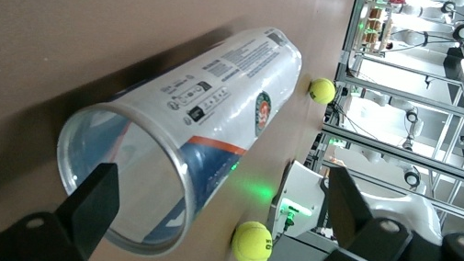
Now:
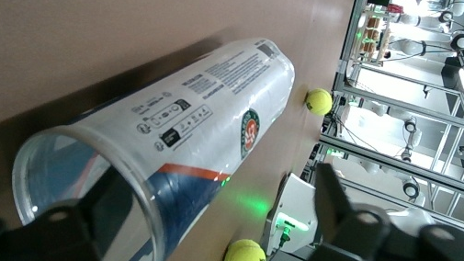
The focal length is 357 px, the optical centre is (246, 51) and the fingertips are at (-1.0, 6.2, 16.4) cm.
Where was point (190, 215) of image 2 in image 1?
[214, 182]
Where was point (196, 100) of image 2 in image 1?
[215, 82]
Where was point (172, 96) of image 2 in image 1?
[194, 78]
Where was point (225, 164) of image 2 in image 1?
[242, 140]
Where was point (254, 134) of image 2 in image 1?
[267, 115]
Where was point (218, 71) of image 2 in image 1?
[233, 57]
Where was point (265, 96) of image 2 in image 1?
[276, 81]
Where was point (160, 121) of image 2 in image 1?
[186, 100]
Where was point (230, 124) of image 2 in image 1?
[246, 104]
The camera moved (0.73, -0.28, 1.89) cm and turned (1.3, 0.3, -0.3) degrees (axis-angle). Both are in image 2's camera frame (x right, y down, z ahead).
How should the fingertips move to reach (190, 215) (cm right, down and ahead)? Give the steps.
In image 1: (214, 182)
Lens distortion: small
Corrected for the turn = (214, 182) rotated by (-1.3, -0.3, 0.3) degrees = (211, 191)
Disparity in y = 191 - 215 = -24 px
Pixels from centre = 191 - 51 = 140 px
Depth = (focal length × move down - pixels from centre × move ahead) / disparity = (357 × (-0.28) - 140 × 1.89) / (-24) = (-99.96 - 264.6) / (-24) = -364.56 / (-24) = 15.2 cm
Right of the camera = (x - centre x) × depth / focal length = (190 - 246) × 15.2 / 357 = -2.4 cm
Down from the camera = (y - centre y) × depth / focal length = (215 - 51) × 15.2 / 357 = 7.0 cm
From the fingertips = (right, down, depth) - fingertips = (-2.4, 7.0, 15.2) - (-1.0, 6.2, 16.4) = (-1.4, 0.8, -1.2) cm
Would the fingertips close on that exact spot? yes
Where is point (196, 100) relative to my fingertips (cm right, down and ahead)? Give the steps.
In image 1: (215, 82)
Lens distortion: small
Corrected for the turn = (215, 82) rotated by (-1.3, -0.3, 0.3) degrees = (213, 90)
Disparity in x = 213 - 196 = 17 px
Pixels from centre = 213 - 246 = -33 px
Depth = (focal length × move right - pixels from centre × move ahead) / disparity = (357 × 0.73 - (-33) × 1.89) / 17 = (260.61 - (-62.37)) / 17 = 322.98 / 17 = 19.0 cm
Right of the camera = (x - centre x) × depth / focal length = (196 - 246) × 19.0 / 357 = -2.7 cm
Down from the camera = (y - centre y) × depth / focal length = (100 - 51) × 19.0 / 357 = 2.6 cm
From the fingertips = (right, down, depth) - fingertips = (-2.7, 2.6, 19.0) - (-1.0, 6.2, 16.4) = (-1.7, -3.6, 2.6) cm
Would the fingertips close on that exact spot? no
